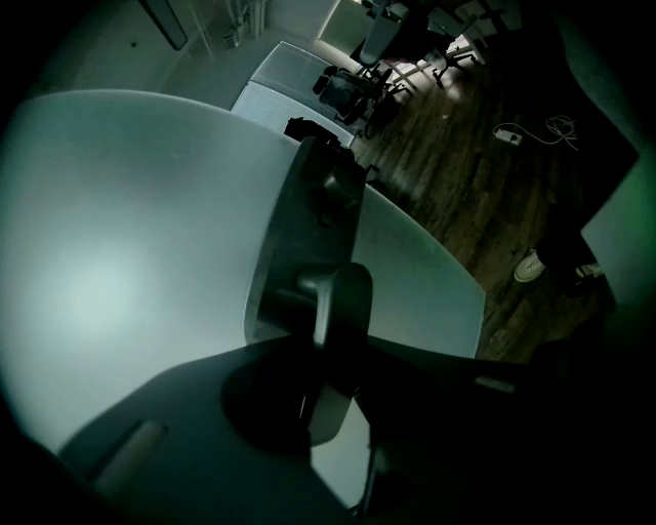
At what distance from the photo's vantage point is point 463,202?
0.80 metres

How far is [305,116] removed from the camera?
2.25m

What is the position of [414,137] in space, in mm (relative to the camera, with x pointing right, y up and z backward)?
(946, 1321, -1279)

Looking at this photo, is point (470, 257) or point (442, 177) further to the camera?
point (442, 177)

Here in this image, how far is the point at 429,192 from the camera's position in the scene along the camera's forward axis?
3.463 feet

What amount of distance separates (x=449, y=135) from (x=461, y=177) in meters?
0.52

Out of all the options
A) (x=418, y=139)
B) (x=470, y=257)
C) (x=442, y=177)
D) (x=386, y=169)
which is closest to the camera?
(x=470, y=257)

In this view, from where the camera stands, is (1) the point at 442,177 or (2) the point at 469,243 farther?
(1) the point at 442,177

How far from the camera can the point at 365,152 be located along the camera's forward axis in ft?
7.04

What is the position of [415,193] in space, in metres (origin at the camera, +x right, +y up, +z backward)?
(0.773, 0.582, -1.181)

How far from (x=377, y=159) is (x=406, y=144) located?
479 millimetres

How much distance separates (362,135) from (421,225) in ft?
7.90

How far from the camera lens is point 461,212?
81.1 cm

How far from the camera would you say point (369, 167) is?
1800 millimetres

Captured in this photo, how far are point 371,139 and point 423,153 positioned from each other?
1319 millimetres

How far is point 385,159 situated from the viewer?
65.10 inches

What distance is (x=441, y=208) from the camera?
3.121ft
